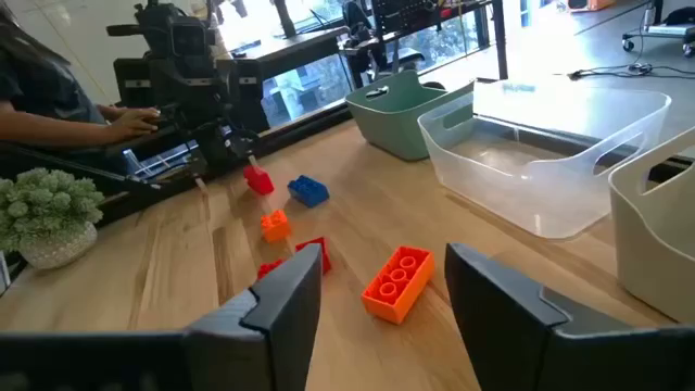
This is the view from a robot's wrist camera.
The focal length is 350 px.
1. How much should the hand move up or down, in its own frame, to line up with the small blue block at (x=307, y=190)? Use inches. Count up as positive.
-4.1
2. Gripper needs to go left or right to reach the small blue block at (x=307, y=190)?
left
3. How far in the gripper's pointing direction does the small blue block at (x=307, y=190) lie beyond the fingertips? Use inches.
14.0
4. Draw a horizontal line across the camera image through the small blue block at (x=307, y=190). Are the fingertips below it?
yes
